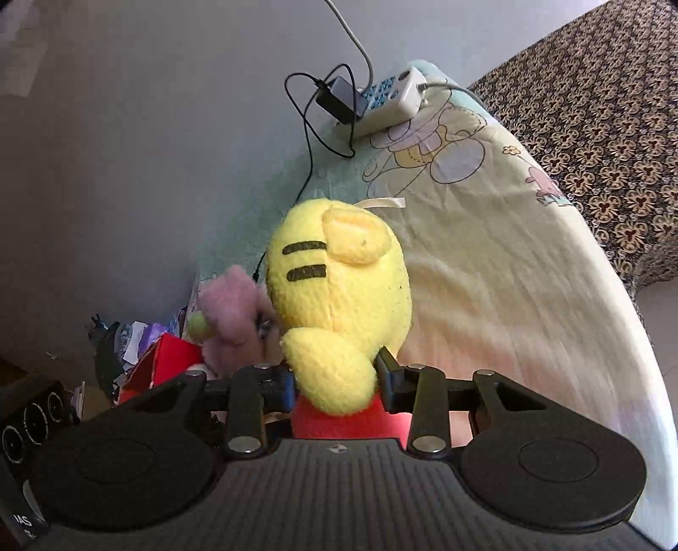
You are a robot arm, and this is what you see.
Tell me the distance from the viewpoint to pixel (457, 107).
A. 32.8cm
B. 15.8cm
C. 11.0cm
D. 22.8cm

A.

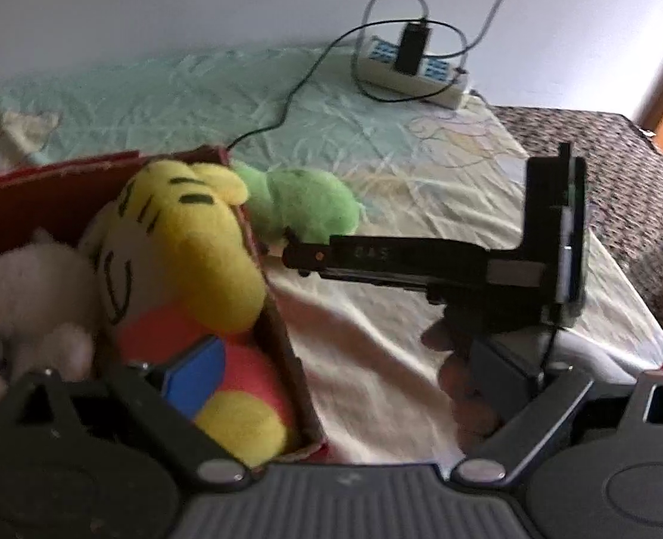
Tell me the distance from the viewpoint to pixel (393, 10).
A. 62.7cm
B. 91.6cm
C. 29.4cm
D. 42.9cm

A.

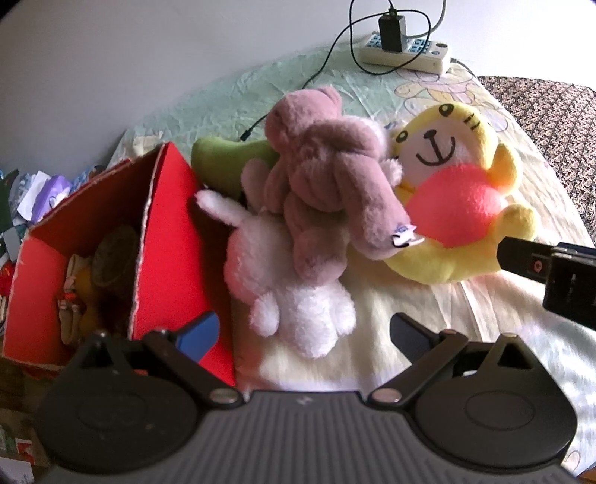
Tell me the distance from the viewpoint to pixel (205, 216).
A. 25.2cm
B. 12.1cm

A.

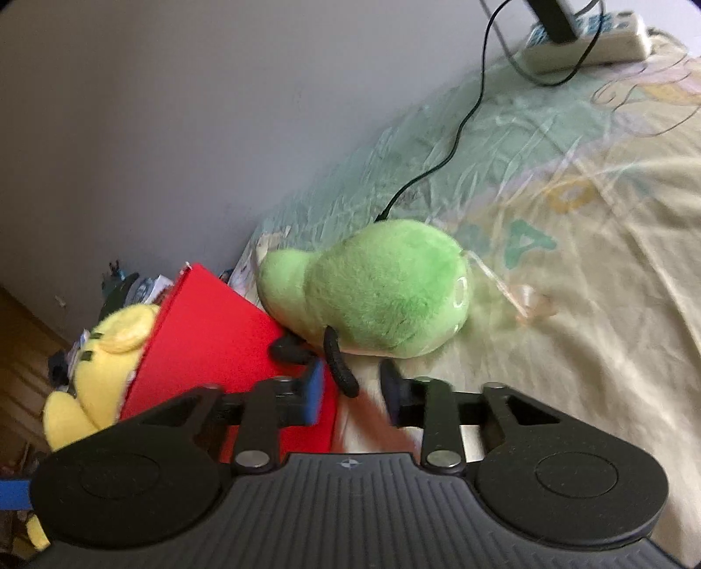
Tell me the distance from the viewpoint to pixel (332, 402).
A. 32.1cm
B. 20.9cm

B.

